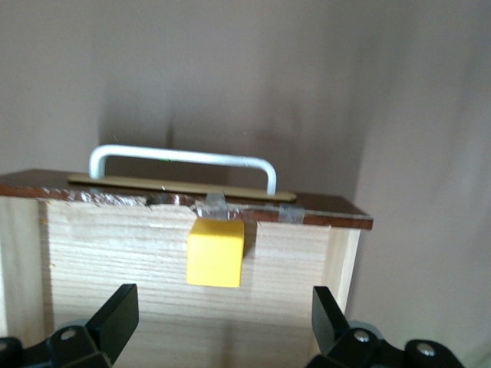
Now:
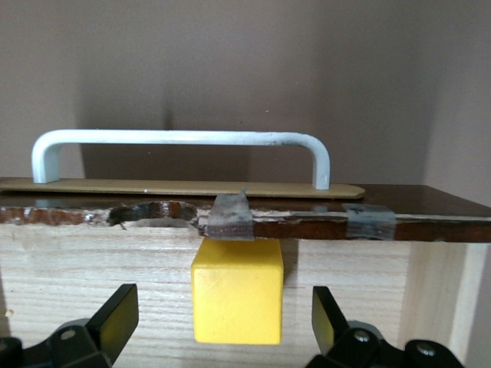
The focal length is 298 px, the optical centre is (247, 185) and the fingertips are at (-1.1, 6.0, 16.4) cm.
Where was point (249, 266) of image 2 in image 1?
[223, 237]
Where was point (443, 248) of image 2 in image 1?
[340, 233]
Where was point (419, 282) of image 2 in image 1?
[330, 257]
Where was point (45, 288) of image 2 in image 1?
[80, 250]
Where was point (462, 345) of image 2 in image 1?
[345, 291]
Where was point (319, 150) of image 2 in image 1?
[270, 171]
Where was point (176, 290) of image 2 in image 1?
[172, 256]
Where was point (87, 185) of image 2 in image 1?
[125, 181]
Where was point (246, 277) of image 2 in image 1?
[221, 243]
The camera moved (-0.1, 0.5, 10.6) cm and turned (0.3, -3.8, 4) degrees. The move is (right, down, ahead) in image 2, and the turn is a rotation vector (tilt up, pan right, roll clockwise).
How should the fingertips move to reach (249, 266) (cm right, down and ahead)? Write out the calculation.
In image 1: (223, 237)
Lens distortion: small
Without the rotation = (223, 237) rotated by (-0.3, 3.8, -4) degrees = (247, 239)
Disparity in y = 239 − 266 = -27 px
Pixels from centre = 239 − 185 = 54 px
Depth = (focal length × move down − pixels from centre × move ahead) / disparity = (298 × 0.5 − 54 × 10.6) / (-27) = (149 − 572.4) / (-27) = -423.4 / (-27) = 15.7 cm
Right of the camera = (x − centre x) × depth / focal length = (249 − 247) × 15.7 / 298 = 0.1 cm
Down from the camera = (y − centre y) × depth / focal length = (266 − 185) × 15.7 / 298 = 4.3 cm
Offset = (right, down, depth) − fingertips = (0.1, 4.3, 15.7) − (-1.1, 6.0, 16.4) = (1.2, -1.7, -0.7) cm
Would closing now pinch that exact spot? maybe
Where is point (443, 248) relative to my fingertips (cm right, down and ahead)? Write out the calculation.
In image 1: (340, 233)
Lens distortion: small
Without the rotation = (340, 233) rotated by (-0.3, 3.8, -4) degrees = (366, 228)
Disparity in x = 366 − 443 = -77 px
Pixels from centre = 366 − 247 = 119 px
Depth = (focal length × move right − pixels from centre × move ahead) / disparity = (298 × (-0.1) − 119 × 10.6) / (-77) = (-29.8 − 1261.4) / (-77) = -1291.2 / (-77) = 16.8 cm
Right of the camera ≈ 11.2 cm
Down from the camera ≈ 3.6 cm
Offset = (right, down, depth) − fingertips = (11.2, 3.6, 16.8) − (-1.1, 6.0, 16.4) = (12.3, -2.4, 0.4) cm
Would closing now pinch that exact spot? no
